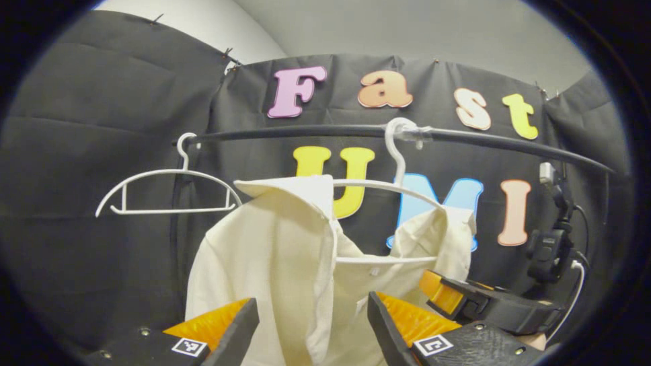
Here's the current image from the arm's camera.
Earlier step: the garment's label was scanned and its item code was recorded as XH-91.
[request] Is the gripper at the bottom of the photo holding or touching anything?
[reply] Its jaws are open and don't appear to be gripping anything, though they are in front of the cream garment.
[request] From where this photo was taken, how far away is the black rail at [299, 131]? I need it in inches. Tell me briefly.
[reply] Roughly 12.5 in from the viewpoint.
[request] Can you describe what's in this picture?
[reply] A cream garment and white hangers are in front of a black curtain decorated with colourful letters, with gripper jaws at the bottom and another gripper-like device at the right.
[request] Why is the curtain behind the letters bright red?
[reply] It isn't red; it's black.
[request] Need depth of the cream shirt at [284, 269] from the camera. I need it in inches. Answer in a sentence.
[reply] The cream shirt at [284, 269] sits about 7.7 in away.
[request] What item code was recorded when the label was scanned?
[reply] XH-91
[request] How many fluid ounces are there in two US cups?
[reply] There are 16 US fluid ounces in two US cups.
